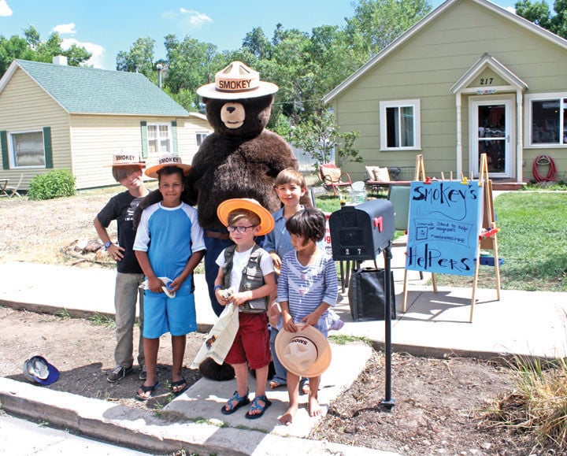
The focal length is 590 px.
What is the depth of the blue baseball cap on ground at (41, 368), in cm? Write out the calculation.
Edge pixels: (26, 360), (54, 383)
Real span ≈ 28.2 cm
Span in the image = sqrt((54 - 26)^2 + (383 - 360)^2) = 36 px
Depth = focal length * real span / span in the image = 590 * 28.2 / 36 = 462.2 cm
